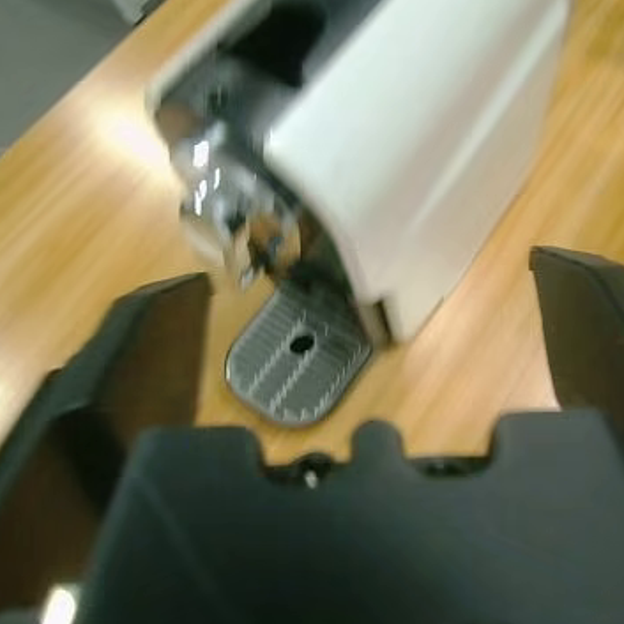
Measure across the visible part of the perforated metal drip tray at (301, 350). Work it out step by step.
Real size ≈ 8.0 cm
Opposite edges: (252, 321), (344, 390)
Size in the image = √((344 − 252)² + (390 − 321)²) = 115 px
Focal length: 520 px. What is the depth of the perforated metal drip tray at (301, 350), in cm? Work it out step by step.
Distance = focal length × real size ÷ size in the image = 520 × 8.0 ÷ 115 = 36.2 cm
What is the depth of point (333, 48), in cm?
18.1
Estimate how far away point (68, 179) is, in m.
0.463
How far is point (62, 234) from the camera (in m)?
0.441
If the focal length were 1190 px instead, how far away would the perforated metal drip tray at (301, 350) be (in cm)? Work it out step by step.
Distance = focal length × real size ÷ size in the image = 1190 × 8.0 ÷ 115 = 82.8 cm
